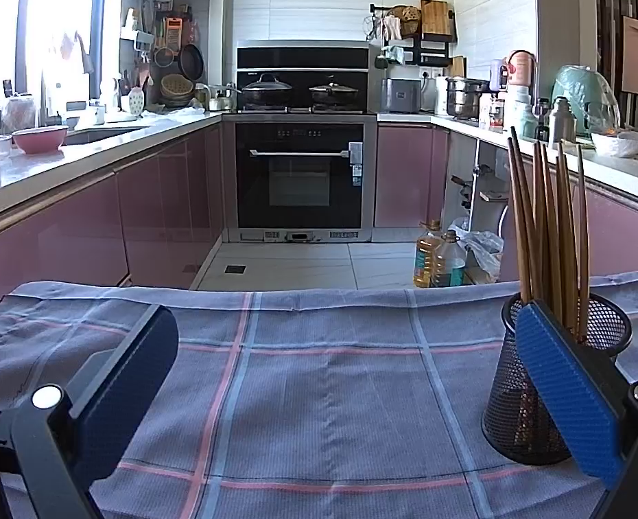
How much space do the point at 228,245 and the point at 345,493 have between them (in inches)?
92.34

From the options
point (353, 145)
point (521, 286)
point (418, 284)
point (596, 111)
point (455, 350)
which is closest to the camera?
point (521, 286)

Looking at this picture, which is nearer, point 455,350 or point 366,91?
point 455,350

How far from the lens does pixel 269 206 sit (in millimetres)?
2478

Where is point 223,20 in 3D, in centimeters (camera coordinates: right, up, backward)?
(-67.5, 158.8, -248.1)

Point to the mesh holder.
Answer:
(513, 405)

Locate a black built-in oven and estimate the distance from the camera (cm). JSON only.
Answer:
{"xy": [301, 183], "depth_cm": 242.2}

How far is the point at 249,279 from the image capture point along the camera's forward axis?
2110 millimetres

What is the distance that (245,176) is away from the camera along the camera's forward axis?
2.396 m

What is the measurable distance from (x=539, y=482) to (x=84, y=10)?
97.83 inches

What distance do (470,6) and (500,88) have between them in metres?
0.886

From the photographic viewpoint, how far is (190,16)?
2453 millimetres

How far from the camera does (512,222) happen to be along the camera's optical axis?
56.76 inches

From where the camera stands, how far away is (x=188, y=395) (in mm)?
304

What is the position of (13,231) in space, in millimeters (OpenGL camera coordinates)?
(-536, 24, -598)

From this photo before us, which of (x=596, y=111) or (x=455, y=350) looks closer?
(x=455, y=350)

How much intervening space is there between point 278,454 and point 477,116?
211.5cm

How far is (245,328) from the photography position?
0.392m

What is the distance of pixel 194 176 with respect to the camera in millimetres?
1938
